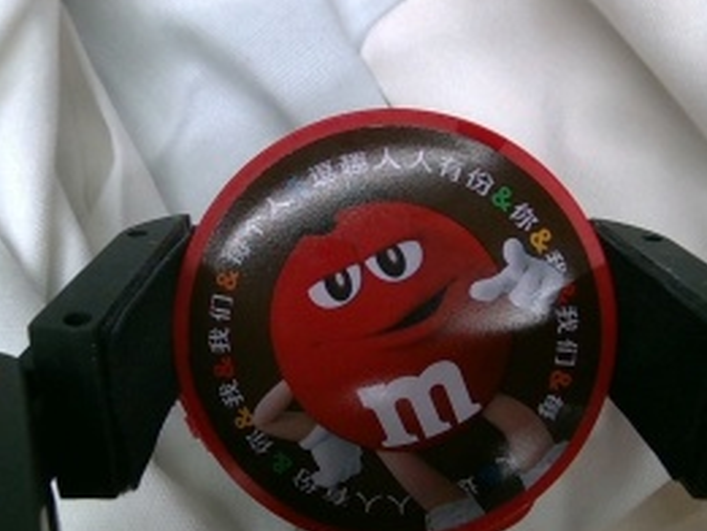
Which one's further back, the surface at x=670, y=269 or the surface at x=163, y=516? Tell me briefly.
the surface at x=163, y=516
Find the distance between the surface at x=483, y=256 and the camera. Report lengths in cm. Tell me briefly.
I'd estimate 7.4 centimetres.
So which is further, the surface at x=516, y=77 or the red candy tin near x=399, y=340? Tell me briefly.
The surface at x=516, y=77 is more distant.
How far back from the lens is the surface at x=28, y=234, in cm? Tell me briefly.
Roughly 13.3 centimetres.
Distance of the surface at x=266, y=79 from the lens, in cm? Tell me briefly.
Its depth is about 16.8 centimetres.
Can you estimate how far the red candy tin near x=399, y=340 is from the surface at x=266, y=79, in cm? Tell me briefly.
Somewhere around 11.7 centimetres.
Please report the distance between the lens and the surface at x=304, y=356. Report lengths in cm. Tell me briefly.
Around 7.4 centimetres.
